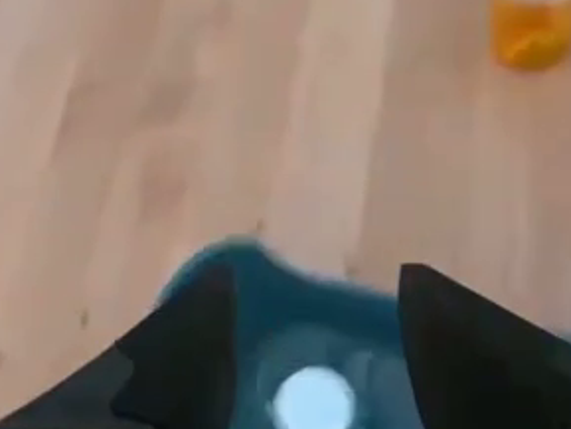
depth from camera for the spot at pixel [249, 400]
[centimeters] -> Estimated at 28.7 cm.
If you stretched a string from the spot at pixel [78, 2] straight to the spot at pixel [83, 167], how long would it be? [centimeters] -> Approximately 12.1 cm.
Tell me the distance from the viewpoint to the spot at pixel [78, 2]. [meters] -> It's roughly 0.403 m from the lens.
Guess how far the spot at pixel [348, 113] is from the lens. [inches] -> 12.8 in from the camera.
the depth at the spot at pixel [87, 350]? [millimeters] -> 318 mm.
